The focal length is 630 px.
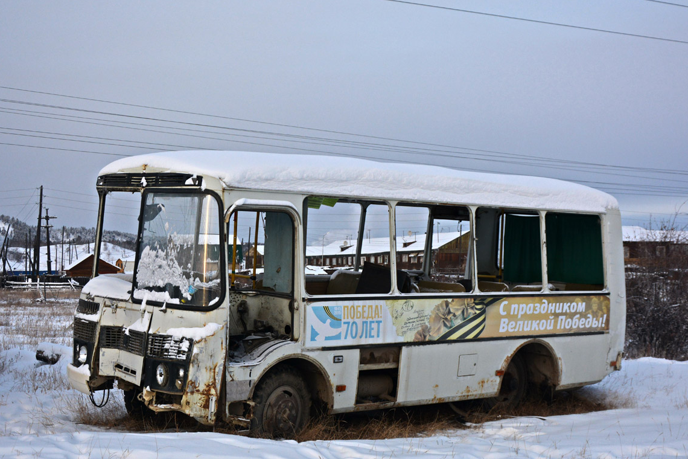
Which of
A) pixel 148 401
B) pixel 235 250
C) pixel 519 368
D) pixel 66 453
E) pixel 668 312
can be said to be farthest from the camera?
pixel 668 312

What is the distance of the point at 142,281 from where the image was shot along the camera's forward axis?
19.8 feet

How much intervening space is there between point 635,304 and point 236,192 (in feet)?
43.9

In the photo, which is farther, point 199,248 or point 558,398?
point 558,398

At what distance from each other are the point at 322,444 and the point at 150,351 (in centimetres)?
178

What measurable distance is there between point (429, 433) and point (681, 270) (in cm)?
1209

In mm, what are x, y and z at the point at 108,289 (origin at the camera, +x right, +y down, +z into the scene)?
(-2395, 612, 6388)

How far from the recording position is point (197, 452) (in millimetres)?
4910

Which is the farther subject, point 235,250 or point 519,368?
point 519,368

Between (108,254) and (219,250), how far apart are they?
7.11 meters

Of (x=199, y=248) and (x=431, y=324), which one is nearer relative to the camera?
(x=199, y=248)

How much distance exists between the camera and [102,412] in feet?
23.2

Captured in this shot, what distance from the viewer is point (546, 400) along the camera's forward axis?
8.57 metres

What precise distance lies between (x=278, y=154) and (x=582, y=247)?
5.19 m

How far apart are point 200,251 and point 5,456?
221 cm

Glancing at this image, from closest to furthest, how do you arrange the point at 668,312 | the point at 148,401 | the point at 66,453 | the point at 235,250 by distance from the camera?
the point at 66,453, the point at 148,401, the point at 235,250, the point at 668,312

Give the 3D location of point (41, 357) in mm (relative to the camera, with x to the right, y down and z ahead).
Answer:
(-4706, 1998, 9763)

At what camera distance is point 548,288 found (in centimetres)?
823

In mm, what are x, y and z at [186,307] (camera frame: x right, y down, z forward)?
(-1418, 697, 5633)

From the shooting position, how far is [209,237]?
5.73 metres

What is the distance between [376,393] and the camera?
6853 millimetres

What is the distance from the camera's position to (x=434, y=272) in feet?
30.0

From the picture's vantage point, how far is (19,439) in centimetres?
514
